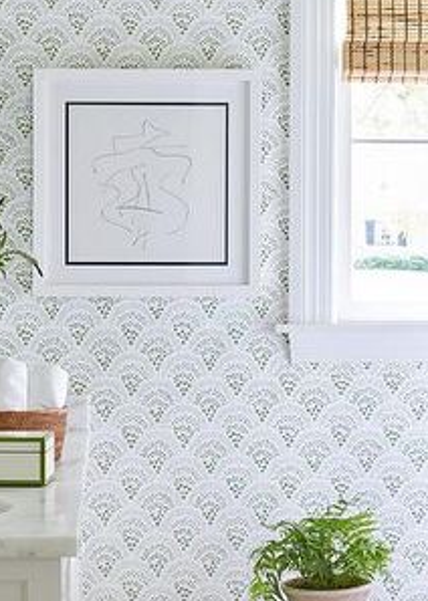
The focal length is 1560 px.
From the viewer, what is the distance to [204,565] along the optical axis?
12.2ft

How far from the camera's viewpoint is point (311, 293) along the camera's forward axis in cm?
372

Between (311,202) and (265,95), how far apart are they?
0.28m

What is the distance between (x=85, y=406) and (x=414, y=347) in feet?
2.62

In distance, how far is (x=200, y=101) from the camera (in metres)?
3.70

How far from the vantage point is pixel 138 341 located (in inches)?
146

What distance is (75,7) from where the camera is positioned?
3.72 metres

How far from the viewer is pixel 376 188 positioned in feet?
12.7

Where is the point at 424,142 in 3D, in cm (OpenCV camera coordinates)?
(52, -39, 386)

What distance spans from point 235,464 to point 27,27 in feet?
3.79

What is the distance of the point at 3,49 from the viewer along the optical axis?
3.70 meters

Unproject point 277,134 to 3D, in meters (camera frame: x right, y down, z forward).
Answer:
(0.15, -0.40, 3.75)

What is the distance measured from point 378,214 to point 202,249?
46 centimetres

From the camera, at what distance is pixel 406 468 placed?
3761 mm

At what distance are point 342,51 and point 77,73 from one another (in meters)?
0.64

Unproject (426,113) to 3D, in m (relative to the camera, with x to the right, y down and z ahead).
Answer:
(0.52, -0.46, 3.87)

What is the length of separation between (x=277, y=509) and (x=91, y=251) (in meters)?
0.76

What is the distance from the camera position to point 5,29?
146 inches
